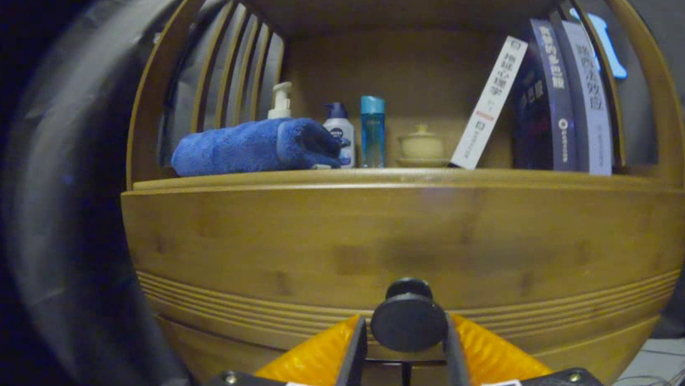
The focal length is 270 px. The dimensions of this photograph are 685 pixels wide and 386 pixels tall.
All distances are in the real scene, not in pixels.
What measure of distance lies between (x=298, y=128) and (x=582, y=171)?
0.314 m

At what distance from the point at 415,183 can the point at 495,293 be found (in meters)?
0.091

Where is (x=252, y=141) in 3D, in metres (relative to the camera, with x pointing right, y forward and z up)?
(-0.086, 0.243, 0.056)

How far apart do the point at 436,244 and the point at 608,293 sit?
0.480ft

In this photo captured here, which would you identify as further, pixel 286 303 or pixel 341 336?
pixel 286 303

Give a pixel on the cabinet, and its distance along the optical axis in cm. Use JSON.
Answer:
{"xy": [408, 237], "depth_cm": 14.9}

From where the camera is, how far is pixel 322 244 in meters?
0.163

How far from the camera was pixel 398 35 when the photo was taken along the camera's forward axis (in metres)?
0.479

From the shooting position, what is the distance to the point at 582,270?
0.119m

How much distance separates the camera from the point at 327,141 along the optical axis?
0.323 meters

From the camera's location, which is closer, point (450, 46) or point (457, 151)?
point (457, 151)

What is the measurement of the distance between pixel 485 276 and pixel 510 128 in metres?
0.412

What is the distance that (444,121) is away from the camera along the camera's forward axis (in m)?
0.468

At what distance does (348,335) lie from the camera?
120mm

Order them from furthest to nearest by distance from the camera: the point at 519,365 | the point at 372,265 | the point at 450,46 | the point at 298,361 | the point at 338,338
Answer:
1. the point at 450,46
2. the point at 372,265
3. the point at 338,338
4. the point at 298,361
5. the point at 519,365

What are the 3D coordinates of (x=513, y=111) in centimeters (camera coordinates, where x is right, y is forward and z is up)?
(29.0, 39.5, 17.5)

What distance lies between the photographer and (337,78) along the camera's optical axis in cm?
51.4

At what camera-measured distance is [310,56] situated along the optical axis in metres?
0.526
